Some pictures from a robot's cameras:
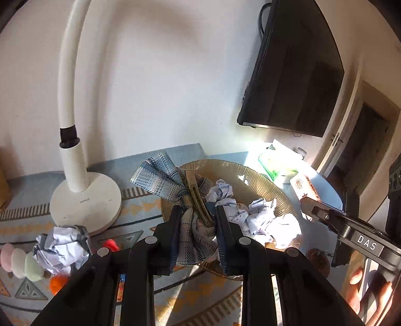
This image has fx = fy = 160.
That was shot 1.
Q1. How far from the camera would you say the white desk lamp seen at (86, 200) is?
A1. 0.237 m

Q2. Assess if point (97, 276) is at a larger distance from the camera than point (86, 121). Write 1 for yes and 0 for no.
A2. 0

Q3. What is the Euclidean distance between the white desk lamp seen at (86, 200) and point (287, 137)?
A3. 0.920 m

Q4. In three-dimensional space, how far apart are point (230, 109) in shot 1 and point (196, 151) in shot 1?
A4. 0.162 m

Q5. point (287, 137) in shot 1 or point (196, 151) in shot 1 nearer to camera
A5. point (196, 151) in shot 1

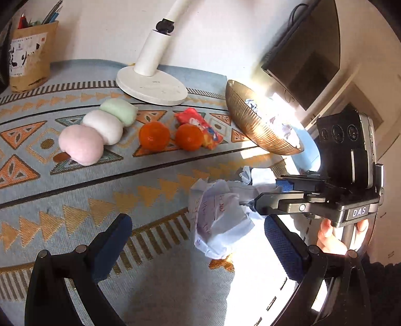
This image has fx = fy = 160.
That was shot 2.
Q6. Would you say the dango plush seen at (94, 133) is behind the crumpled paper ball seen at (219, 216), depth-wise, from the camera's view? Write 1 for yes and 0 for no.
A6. 1

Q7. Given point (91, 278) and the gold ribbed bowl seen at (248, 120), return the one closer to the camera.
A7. point (91, 278)

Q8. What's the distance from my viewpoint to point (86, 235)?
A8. 0.098 m

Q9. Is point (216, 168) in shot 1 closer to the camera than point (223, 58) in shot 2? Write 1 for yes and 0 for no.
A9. 1

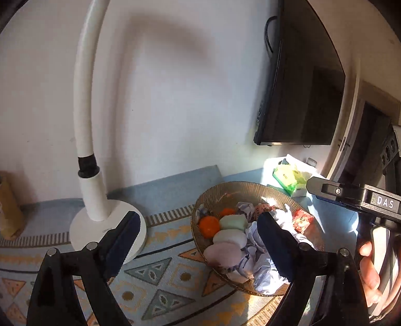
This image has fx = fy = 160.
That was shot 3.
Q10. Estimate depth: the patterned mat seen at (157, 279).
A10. 0.191 m

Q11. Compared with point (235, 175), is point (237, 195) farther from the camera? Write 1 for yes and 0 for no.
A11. 0

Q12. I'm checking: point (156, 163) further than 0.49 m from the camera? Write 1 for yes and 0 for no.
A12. 0

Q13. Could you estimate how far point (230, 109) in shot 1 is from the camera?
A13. 0.458 m

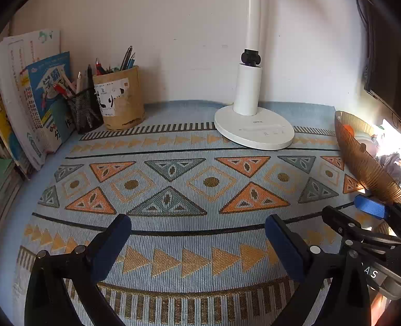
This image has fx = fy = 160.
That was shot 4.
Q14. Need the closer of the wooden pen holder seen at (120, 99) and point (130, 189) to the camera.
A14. point (130, 189)

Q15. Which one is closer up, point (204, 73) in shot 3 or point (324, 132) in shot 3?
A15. point (204, 73) in shot 3

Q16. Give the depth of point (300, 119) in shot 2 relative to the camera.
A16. 1.641 m

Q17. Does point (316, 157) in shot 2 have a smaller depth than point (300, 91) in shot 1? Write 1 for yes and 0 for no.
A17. 0

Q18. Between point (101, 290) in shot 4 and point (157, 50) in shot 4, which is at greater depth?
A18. point (157, 50) in shot 4

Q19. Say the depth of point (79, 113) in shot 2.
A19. 0.167 m

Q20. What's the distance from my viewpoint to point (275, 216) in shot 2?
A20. 0.100 m

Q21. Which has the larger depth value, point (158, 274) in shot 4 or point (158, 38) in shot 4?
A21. point (158, 38) in shot 4

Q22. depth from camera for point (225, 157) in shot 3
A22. 0.462 m

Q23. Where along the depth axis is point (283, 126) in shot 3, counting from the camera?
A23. 0.364 m

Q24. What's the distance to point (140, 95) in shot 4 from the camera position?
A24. 0.287 m

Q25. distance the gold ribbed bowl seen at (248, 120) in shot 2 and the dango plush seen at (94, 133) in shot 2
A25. 0.267 m

